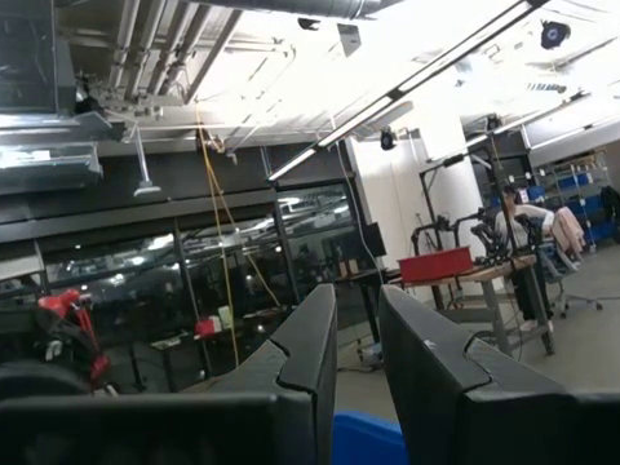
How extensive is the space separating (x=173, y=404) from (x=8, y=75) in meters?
3.04

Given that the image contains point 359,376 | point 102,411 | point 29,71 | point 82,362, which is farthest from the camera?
point 359,376

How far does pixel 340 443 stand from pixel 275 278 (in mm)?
4733

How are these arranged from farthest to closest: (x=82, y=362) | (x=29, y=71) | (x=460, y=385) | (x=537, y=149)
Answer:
(x=537, y=149)
(x=29, y=71)
(x=82, y=362)
(x=460, y=385)

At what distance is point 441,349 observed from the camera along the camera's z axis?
0.234 ft

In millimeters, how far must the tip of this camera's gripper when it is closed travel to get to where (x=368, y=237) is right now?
4557

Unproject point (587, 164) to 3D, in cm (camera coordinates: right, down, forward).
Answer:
(344.2, -84.3, 507.8)

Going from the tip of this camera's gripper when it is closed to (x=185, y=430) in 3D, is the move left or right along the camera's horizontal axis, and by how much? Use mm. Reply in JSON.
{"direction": "left", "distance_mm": 25}

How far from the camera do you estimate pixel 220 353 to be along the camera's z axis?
15.400ft

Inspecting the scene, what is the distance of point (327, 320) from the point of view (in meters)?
0.08

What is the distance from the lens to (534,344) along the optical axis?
11.850ft

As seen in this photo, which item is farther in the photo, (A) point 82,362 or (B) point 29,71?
(B) point 29,71

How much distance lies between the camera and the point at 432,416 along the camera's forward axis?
73 millimetres

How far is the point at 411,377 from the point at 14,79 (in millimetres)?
3054

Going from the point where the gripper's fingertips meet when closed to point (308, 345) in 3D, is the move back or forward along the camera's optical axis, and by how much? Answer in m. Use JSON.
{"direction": "back", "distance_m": 0.037}

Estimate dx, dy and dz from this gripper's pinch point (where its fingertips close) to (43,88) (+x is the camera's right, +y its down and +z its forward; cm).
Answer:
(-163.2, -89.2, 248.7)

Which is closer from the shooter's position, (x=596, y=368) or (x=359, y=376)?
(x=596, y=368)

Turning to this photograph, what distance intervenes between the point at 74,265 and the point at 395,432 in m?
4.93

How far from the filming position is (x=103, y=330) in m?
4.60

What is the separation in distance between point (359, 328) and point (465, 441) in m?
5.72

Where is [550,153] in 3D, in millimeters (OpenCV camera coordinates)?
(3062, -1011, 5220)

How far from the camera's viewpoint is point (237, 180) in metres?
5.37

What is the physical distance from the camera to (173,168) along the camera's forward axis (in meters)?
5.15

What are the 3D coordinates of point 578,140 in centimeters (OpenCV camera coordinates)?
(334.4, -115.3, 510.1)

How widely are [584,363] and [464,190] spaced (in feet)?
6.86

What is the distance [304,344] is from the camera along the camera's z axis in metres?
0.07

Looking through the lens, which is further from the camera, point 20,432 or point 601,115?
point 601,115
